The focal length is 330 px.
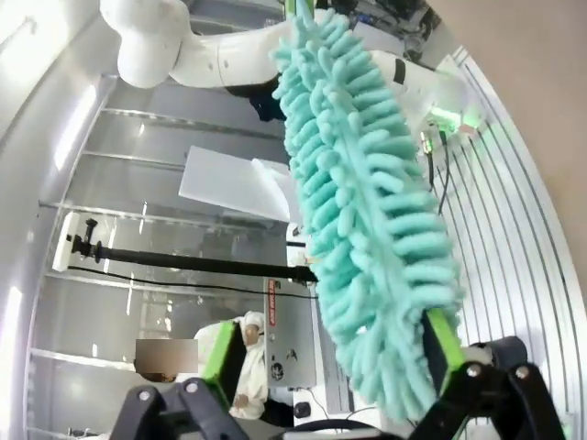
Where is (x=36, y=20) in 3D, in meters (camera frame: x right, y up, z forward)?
(-1.738, 1.447, 1.465)

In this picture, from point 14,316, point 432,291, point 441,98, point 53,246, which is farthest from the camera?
point 53,246

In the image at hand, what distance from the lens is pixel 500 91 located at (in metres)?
0.411

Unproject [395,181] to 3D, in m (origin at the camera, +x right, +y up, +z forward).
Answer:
(0.050, 0.023, 0.150)

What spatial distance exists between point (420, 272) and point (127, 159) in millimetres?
3176

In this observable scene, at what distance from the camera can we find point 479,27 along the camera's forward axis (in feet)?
1.453

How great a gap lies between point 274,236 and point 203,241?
2.179 feet

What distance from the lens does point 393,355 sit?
0.470 feet

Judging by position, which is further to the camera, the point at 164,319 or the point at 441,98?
the point at 164,319

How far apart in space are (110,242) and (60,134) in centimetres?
109.3

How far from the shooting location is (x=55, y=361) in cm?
185.1

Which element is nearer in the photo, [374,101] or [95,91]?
[374,101]

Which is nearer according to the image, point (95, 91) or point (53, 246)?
point (53, 246)

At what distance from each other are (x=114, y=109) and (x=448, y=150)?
3359 millimetres

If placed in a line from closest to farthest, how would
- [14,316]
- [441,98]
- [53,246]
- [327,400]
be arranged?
1. [441,98]
2. [327,400]
3. [14,316]
4. [53,246]

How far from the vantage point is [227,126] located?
133.94 inches

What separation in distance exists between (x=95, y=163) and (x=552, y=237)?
3201 millimetres

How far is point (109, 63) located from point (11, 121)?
1.811 m

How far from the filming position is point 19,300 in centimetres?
185.5

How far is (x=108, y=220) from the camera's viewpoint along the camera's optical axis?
254.1 cm

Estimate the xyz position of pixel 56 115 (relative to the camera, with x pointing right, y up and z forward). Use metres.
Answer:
(-1.962, 0.967, 2.236)

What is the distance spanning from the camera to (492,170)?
48.1 centimetres

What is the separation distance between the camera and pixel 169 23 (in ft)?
1.455
